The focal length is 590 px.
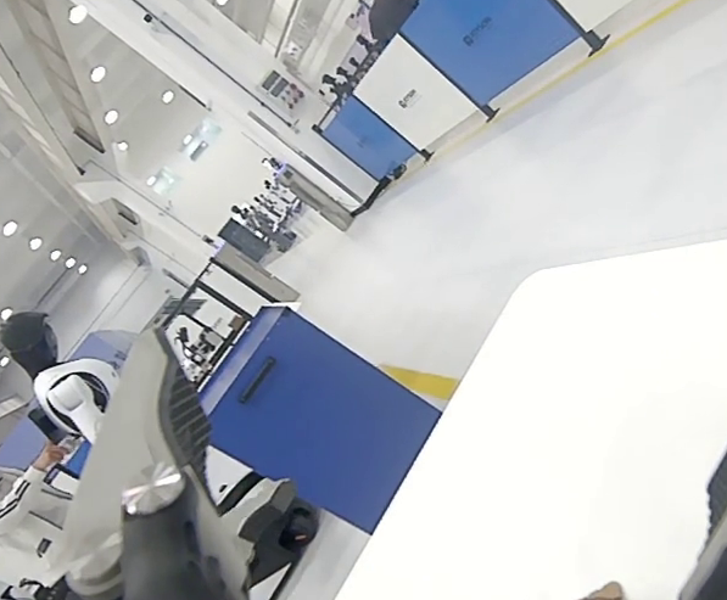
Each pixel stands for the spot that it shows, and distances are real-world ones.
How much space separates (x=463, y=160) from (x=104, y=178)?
399.3 cm

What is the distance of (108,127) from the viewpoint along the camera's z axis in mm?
6252

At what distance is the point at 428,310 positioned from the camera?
321.8cm

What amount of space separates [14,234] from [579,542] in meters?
7.543

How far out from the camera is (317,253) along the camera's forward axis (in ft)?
20.456

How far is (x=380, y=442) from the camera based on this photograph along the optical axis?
5.624ft

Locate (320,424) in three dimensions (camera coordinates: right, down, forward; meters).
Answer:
(-0.097, 0.343, 1.658)

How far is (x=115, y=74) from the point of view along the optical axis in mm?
6057

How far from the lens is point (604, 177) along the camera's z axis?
8.052 ft

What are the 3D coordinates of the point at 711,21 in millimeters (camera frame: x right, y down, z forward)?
(1645, -1315, 2523)

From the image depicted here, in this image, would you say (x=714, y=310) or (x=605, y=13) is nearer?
(x=714, y=310)

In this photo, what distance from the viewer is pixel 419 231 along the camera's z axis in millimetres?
4296

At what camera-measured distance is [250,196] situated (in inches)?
251.86

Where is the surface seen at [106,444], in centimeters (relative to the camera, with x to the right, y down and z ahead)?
(-3.8, 2.2, 9.5)

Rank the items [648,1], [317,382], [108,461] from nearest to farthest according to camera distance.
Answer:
[108,461] < [317,382] < [648,1]

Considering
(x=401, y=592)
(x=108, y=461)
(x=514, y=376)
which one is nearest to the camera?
(x=108, y=461)

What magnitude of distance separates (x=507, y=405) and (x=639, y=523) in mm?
276

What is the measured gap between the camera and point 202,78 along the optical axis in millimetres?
4162

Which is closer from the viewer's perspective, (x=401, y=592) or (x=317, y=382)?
(x=401, y=592)

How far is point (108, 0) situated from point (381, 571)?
407.9 cm

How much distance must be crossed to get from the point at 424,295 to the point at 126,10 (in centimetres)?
262.4

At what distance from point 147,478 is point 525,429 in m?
0.628

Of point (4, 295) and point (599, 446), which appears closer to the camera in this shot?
point (599, 446)
